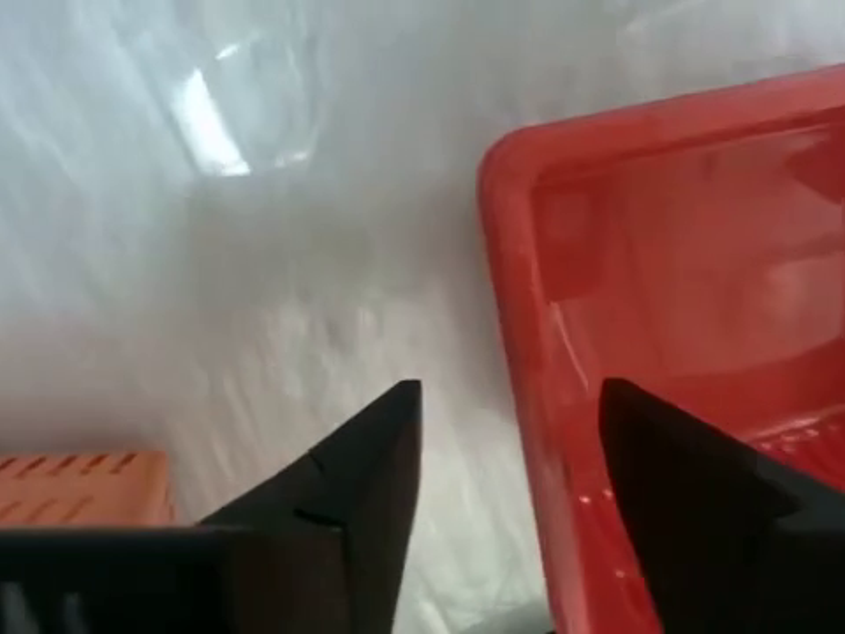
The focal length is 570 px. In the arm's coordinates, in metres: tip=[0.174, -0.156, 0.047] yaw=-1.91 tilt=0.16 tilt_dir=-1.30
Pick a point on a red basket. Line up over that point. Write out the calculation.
Red basket: pixel (763, 238)
Going straight down, the gripper lands at: (525, 416)
Offset right in the picture ≈ 0.085 m
Offset up in the picture ≈ 0.026 m
Picture right, in the arm's axes = (cos(yaw), sin(yaw)) = (cos(-1.91), sin(-1.91)) = (-0.333, -0.943)
Picture up, in the arm's axes = (-sin(yaw), cos(yaw)) = (0.943, -0.333)
Move = offset right * picture right + offset up * picture up = 0.085 * (-0.333, -0.943) + 0.026 * (0.943, -0.333) = (-0.004, -0.089) m
New position = tip + move = (0.174, -0.156) + (-0.004, -0.089) = (0.170, -0.245) m
Length of the move = sqrt((-0.004)^2 + (-0.089)^2) = 0.089 m
Lined up before moving (within 0.02 m)? 0.089 >= 0.02, so no
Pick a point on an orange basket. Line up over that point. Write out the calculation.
Orange basket: pixel (74, 490)
Going straight down, the gripper lands at: (525, 416)
Offset right in the picture ≈ -0.103 m
Offset up in the picture ≈ -0.030 m
Picture right, in the arm's axes = (cos(yaw), sin(yaw)) = (cos(-1.91), sin(-1.91)) = (-0.333, -0.943)
Picture up, in the arm's axes = (-sin(yaw), cos(yaw)) = (0.943, -0.333)
Move = offset right * picture right + offset up * picture up = -0.103 * (-0.333, -0.943) + (-0.030) * (0.943, -0.333) = (0.006, 0.107) m
New position = tip + move = (0.174, -0.156) + (0.006, 0.107) = (0.180, -0.049) m
Length of the move = sqrt(0.006^2 + 0.107^2) = 0.107 m
Lined up before moving (within 0.02 m)? 0.107 >= 0.02, so no
